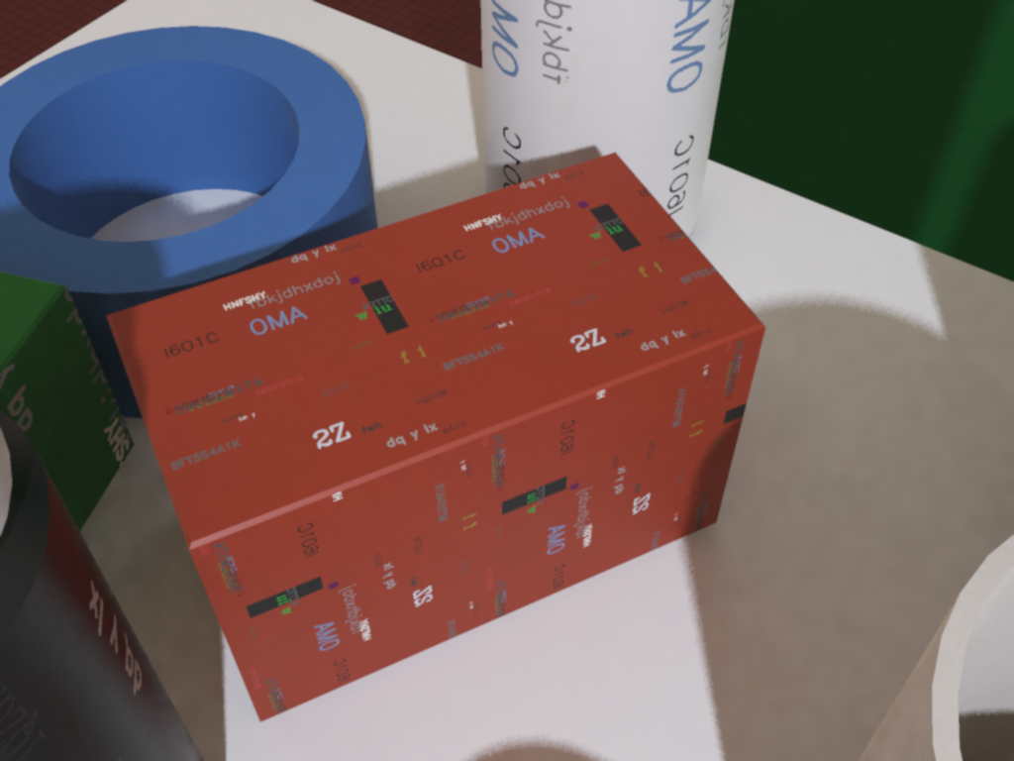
- Point column 626, row 382 is how far from the camera?
- 9 in.
- So how far is point column 247, row 162 from the box located at column 440, row 420?
- 7 in.
- Does point column 397, row 179 appear deeper in the image than the box located at column 440, row 420? Write 1 for yes and 0 for no.
- 1
- how far away is point column 903, row 30 from the camera in this shot
- 27 in.
- What is the depth value of point column 495, row 182?
- 13 in.
- Give me the depth of point column 502, row 425.
- 8 in.
- Estimate the camera's range to point column 247, row 162.
- 14 in.
- Please give distance of point column 903, row 30 from point column 626, row 382.
- 22 in.
